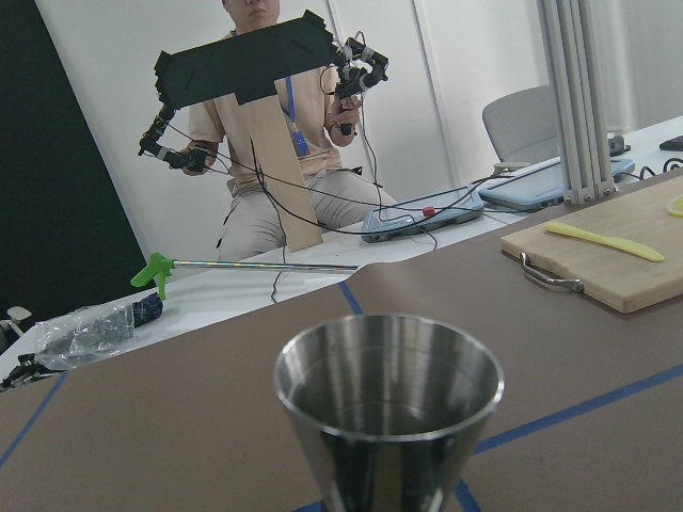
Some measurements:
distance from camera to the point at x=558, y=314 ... 0.5 meters
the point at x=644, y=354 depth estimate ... 0.4 meters
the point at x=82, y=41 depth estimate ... 2.2 meters
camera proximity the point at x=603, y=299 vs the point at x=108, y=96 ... the point at x=603, y=299
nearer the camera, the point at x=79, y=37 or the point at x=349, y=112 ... the point at x=349, y=112
